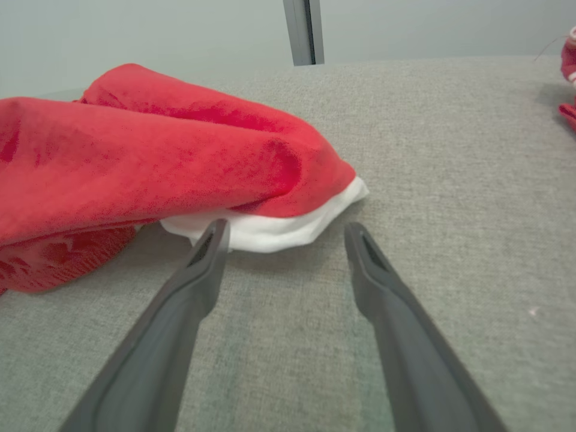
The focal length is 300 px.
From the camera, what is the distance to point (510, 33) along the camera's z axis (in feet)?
1.463

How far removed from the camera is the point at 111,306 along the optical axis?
5.52 inches

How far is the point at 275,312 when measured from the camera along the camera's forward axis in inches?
4.86

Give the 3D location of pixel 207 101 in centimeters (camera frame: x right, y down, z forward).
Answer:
(-3.8, -5.4, 13.8)

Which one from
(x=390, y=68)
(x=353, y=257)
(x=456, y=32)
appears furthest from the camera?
(x=456, y=32)

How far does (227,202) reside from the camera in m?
0.103

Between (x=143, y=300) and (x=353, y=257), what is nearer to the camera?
(x=353, y=257)

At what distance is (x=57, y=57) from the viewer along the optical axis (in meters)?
0.692

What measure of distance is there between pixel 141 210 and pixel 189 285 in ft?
0.130

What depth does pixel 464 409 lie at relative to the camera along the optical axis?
54 mm

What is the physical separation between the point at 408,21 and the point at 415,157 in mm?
440

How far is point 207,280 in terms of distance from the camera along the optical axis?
0.270 ft

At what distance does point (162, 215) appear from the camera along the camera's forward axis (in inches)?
4.10

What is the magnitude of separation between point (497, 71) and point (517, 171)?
138 mm

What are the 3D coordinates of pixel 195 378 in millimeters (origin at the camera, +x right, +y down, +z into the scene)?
(-36, 63, 114)

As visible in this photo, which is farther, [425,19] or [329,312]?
[425,19]

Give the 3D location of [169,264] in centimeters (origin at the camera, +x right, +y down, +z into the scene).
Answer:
(-6.0, 2.5, 14.8)

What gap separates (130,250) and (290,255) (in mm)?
89

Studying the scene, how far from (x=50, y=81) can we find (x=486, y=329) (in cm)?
103.7

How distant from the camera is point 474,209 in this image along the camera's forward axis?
13.8 centimetres

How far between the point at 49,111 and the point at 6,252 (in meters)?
0.062

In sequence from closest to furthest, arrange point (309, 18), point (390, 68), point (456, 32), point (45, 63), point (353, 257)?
point (353, 257), point (390, 68), point (456, 32), point (309, 18), point (45, 63)
